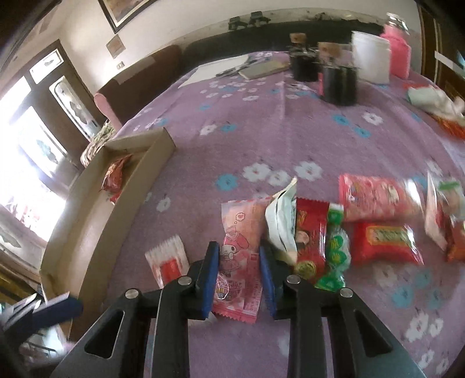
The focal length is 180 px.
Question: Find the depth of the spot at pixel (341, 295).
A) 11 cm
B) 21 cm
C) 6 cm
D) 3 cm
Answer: C

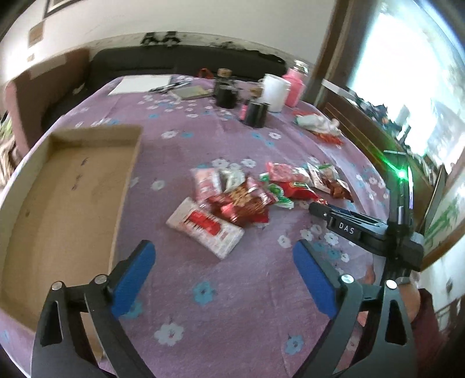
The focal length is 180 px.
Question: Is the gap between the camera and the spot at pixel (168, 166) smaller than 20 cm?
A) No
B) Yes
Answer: A

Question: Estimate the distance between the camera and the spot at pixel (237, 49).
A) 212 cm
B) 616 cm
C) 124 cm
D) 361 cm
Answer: C

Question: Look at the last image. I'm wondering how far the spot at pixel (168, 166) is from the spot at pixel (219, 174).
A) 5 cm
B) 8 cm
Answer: B

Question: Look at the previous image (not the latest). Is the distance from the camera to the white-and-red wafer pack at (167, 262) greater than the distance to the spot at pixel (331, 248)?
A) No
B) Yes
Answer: B

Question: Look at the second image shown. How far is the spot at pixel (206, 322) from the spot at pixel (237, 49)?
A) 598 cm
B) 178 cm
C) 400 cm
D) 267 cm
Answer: B

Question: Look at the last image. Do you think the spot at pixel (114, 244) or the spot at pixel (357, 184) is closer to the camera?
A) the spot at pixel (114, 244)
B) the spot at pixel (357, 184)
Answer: A

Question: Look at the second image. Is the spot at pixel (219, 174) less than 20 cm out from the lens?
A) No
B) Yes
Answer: A

